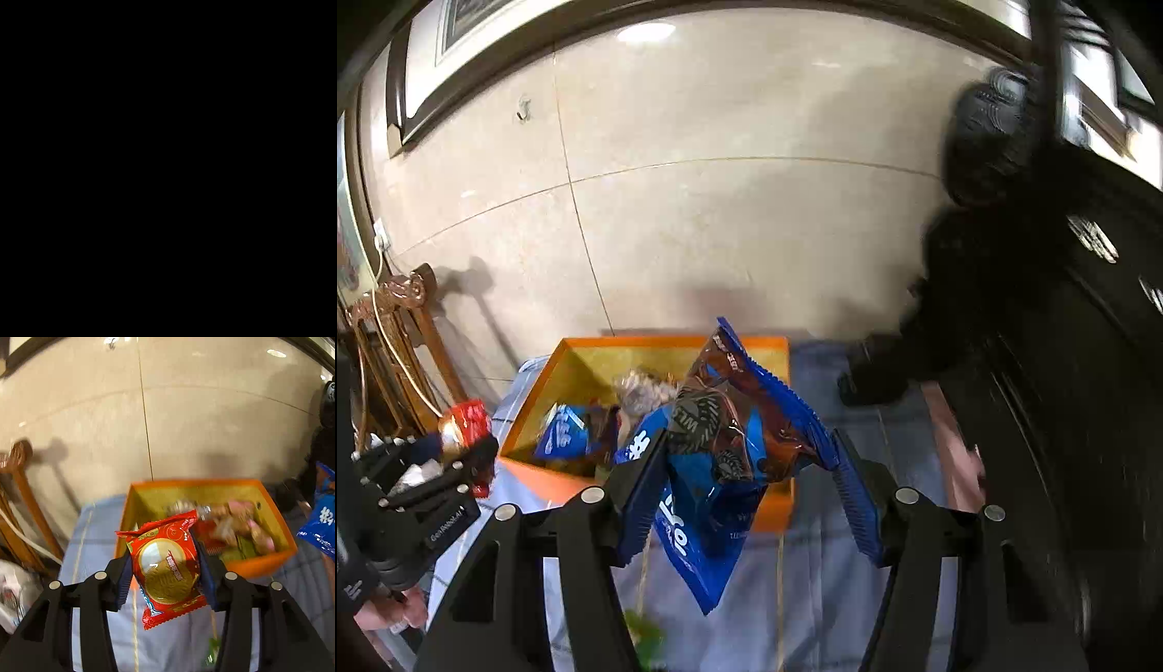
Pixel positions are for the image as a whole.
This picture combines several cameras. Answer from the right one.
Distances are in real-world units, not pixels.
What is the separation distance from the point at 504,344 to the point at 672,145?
1.775 feet

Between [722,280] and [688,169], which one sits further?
[722,280]

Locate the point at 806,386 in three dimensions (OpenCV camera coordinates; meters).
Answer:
(0.088, 0.054, 0.482)

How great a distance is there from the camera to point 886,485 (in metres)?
0.079

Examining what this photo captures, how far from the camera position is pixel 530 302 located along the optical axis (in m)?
0.472

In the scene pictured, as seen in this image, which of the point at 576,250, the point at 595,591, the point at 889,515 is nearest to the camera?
the point at 595,591

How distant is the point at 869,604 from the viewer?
0.243m

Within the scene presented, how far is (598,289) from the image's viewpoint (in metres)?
0.457

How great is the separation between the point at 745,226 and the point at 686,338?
167 millimetres

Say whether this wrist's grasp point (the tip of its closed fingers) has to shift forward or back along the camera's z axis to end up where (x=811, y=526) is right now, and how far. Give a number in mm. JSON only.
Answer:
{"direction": "forward", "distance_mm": 194}

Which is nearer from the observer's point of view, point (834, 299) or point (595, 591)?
point (595, 591)

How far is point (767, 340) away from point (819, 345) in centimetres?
14.0

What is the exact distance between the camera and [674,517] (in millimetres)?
108

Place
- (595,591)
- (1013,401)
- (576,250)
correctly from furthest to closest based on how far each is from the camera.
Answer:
(576,250)
(1013,401)
(595,591)

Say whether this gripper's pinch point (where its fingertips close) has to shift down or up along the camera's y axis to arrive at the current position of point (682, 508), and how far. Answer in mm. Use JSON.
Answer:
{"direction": "down", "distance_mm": 22}

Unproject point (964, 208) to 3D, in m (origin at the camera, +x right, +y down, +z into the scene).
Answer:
(0.237, -0.158, 0.267)

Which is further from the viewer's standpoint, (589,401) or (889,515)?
(589,401)

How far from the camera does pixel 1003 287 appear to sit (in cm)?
30.5

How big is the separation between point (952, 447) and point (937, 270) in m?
0.247

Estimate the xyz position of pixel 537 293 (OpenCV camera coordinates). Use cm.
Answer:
(-36.9, -9.9, 46.1)

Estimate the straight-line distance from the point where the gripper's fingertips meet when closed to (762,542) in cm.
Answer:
25.4

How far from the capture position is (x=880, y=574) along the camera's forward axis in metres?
0.269

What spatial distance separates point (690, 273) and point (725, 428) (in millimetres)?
365

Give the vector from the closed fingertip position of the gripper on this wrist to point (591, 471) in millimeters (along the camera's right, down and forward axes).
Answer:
(-186, 104, 192)

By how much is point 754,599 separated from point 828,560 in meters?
0.092

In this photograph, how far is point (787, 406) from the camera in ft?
0.362

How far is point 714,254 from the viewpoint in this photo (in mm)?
420
